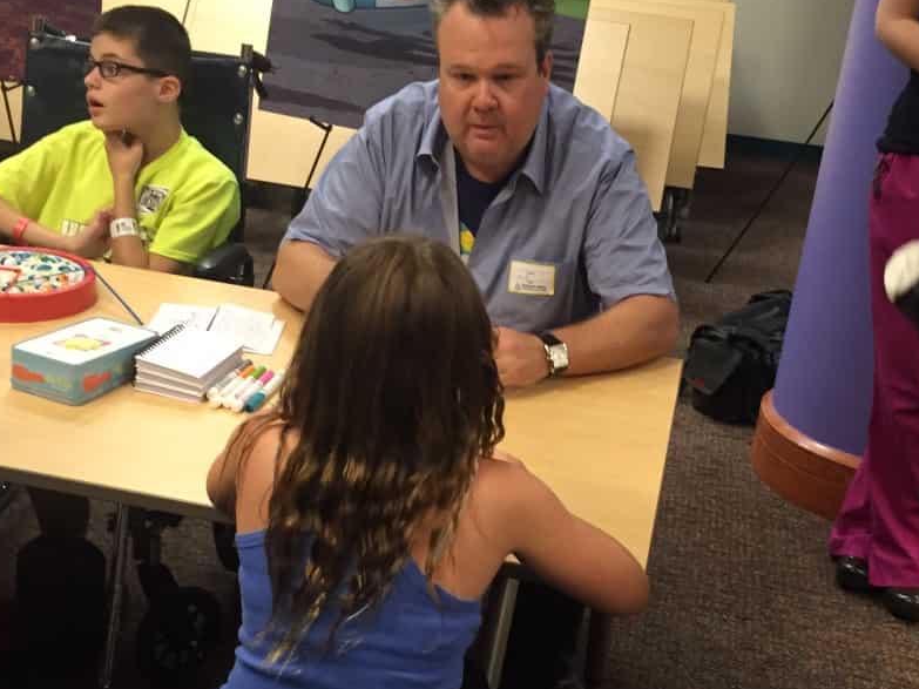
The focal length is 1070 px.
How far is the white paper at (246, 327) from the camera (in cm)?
175.3
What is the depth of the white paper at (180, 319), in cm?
173.8
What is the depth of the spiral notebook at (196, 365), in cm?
151.5
